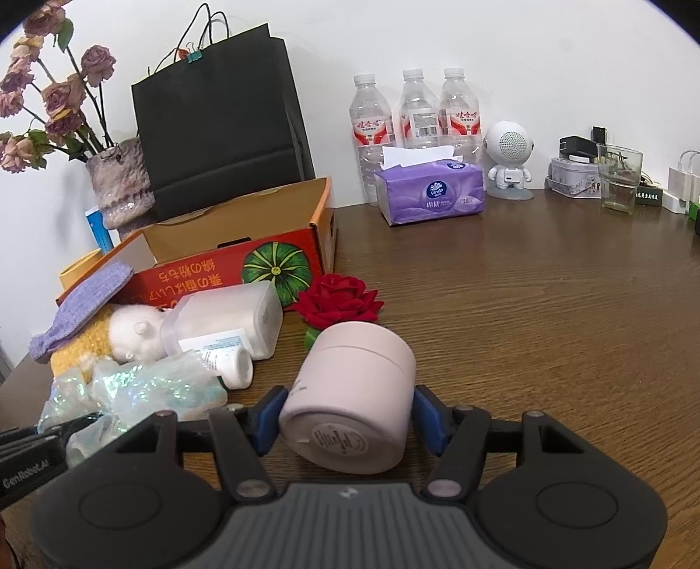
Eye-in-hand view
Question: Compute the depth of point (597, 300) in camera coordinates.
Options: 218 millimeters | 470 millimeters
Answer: 218 millimeters

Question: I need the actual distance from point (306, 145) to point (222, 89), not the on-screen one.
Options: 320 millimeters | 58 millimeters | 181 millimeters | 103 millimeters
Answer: 181 millimeters

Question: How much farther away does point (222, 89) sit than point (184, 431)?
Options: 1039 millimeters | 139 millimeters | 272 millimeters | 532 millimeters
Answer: 272 millimeters

